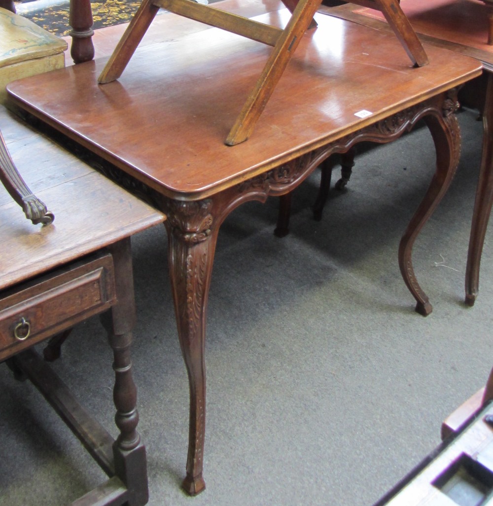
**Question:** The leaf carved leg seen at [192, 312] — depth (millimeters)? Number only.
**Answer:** 2354

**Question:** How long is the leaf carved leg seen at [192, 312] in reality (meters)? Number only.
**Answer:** 0.692

